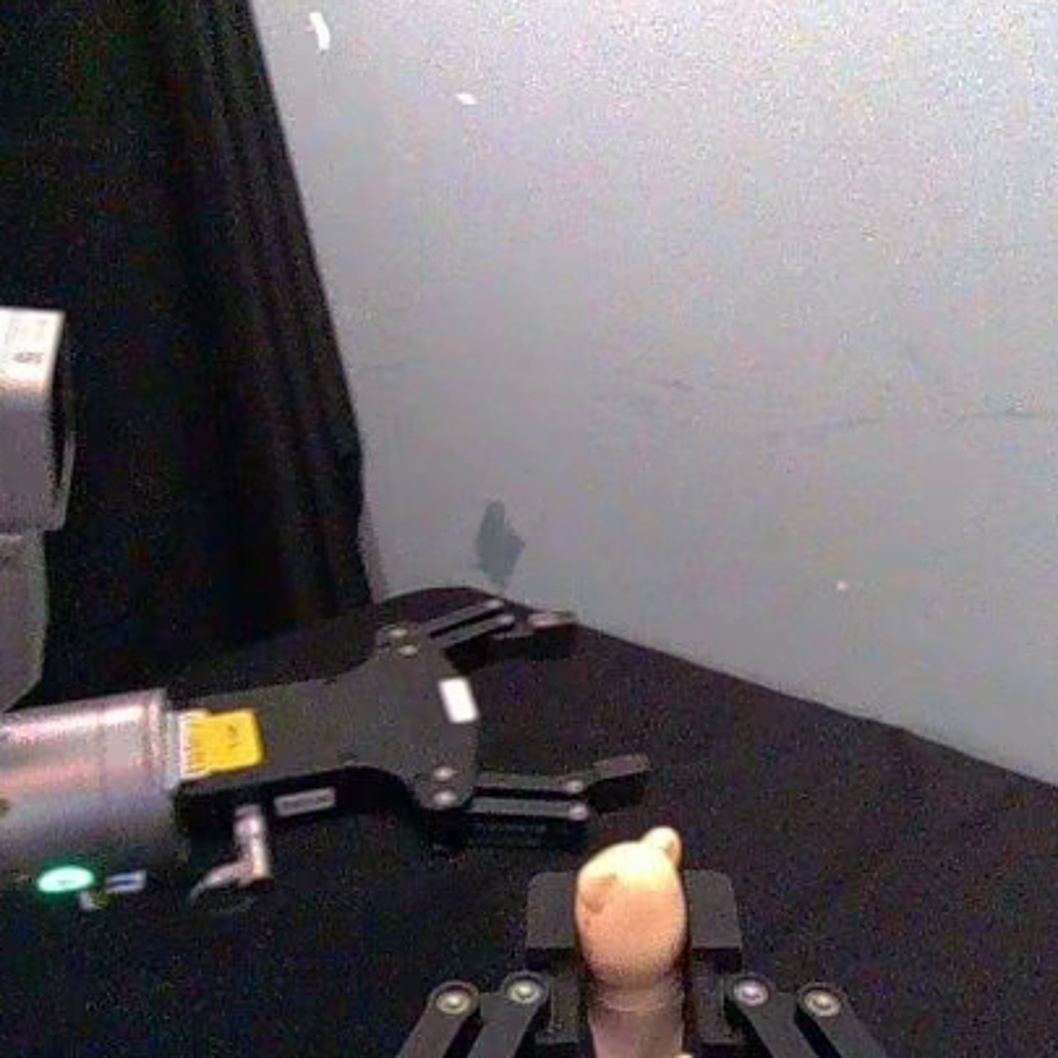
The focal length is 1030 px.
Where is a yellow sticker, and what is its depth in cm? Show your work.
Pixel: (218, 740)
Endpoints: (184, 744), (259, 744)
Size in the image = 259 − 184 = 75 px
Physical size ≈ 2.4 cm
Distance = focal length × physical size / size in the image = 1030 × 2.4 / 75 = 33.0 cm
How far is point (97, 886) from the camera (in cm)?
32.2
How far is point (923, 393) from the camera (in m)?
0.497
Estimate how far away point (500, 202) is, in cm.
69.6
